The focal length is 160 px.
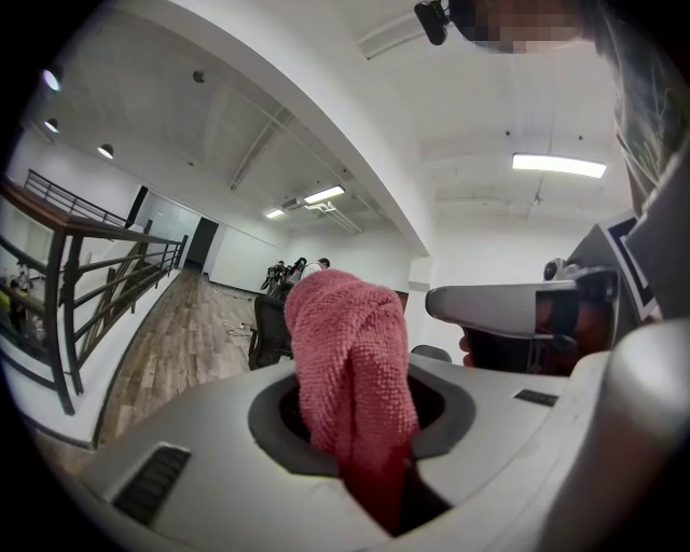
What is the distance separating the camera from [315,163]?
281.7 centimetres

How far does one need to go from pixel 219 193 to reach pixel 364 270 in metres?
5.06

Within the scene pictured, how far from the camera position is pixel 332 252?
176.20 inches

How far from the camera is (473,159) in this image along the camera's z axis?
162.1 centimetres

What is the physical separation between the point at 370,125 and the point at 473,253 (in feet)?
8.13

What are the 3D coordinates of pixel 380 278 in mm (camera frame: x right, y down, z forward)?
(471, 218, 3444)

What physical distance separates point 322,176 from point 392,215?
2252mm

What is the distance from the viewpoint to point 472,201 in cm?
228.2

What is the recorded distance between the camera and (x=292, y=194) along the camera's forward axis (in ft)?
13.71

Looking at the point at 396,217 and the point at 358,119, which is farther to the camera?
the point at 396,217

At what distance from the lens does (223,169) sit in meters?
3.40

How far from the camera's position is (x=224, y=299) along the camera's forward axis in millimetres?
3237

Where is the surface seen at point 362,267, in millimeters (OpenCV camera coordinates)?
(110, -16, 3766)

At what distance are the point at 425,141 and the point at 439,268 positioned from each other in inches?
80.99

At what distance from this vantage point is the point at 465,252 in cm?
251.2

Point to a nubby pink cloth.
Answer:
(350, 367)

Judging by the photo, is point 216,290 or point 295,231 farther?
point 295,231
